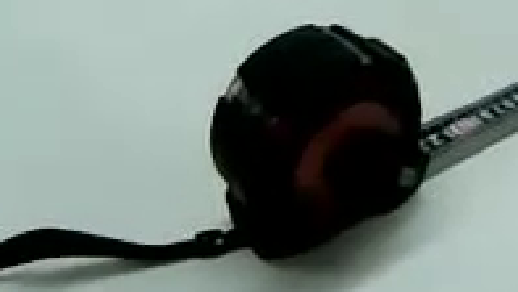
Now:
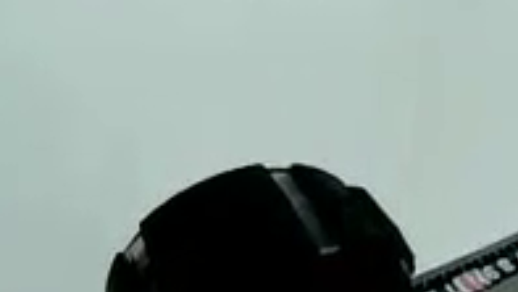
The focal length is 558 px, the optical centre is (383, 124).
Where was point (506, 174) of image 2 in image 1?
[478, 63]
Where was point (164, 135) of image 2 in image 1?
[203, 65]
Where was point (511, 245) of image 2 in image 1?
[489, 101]
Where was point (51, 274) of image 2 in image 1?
[137, 168]
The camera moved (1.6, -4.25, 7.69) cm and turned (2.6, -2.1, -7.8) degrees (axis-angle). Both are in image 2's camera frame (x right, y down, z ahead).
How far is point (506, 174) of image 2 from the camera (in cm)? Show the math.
In image 1: (478, 63)
Lens distortion: small
Without the rotation = (478, 63) rotated by (-2.6, 2.1, 7.8) degrees = (504, 103)
Shift in y = 103 - 174 = -71 px
Pixels from centre = 103 - 124 = -21 px
Depth = (focal length * move down - pixels from centre * move ahead) / shift = (558 * (-4.25) - (-21) * 7.69) / (-71) = (-2371.5 - (-161.49)) / (-71) = -2210.01 / (-71) = 31.1 cm
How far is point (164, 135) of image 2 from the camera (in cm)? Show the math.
In image 1: (203, 65)
Lens distortion: too large to triangulate
Depth ≈ 27.6 cm
